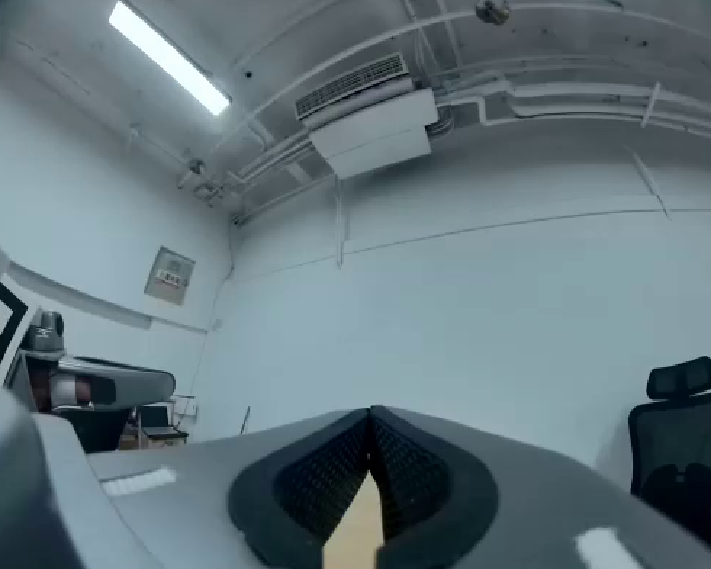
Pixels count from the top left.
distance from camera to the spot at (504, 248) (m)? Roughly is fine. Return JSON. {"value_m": 1.18}
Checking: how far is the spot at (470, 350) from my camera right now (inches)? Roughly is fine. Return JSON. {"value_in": 42}
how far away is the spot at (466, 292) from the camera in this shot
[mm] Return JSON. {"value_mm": 1208}
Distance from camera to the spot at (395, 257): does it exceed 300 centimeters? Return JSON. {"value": false}
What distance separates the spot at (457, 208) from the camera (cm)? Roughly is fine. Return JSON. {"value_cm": 145}
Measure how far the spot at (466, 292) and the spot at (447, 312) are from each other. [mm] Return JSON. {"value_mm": 168}
